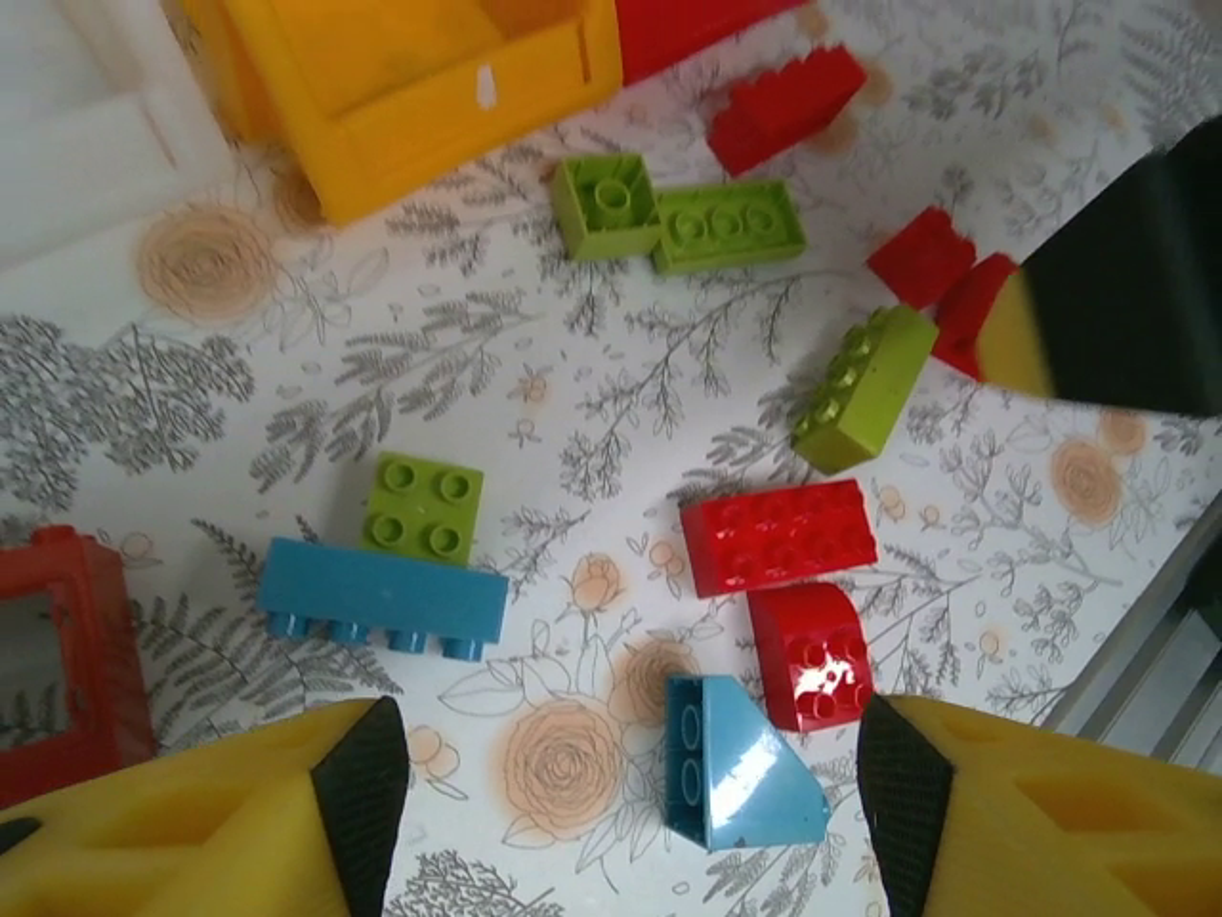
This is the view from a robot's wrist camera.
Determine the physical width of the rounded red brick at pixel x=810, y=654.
approximately 37 millimetres

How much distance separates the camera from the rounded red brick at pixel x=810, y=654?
approximately 245 millimetres

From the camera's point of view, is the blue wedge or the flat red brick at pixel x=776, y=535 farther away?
the flat red brick

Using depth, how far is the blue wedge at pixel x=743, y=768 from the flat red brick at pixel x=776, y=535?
approximately 76 millimetres

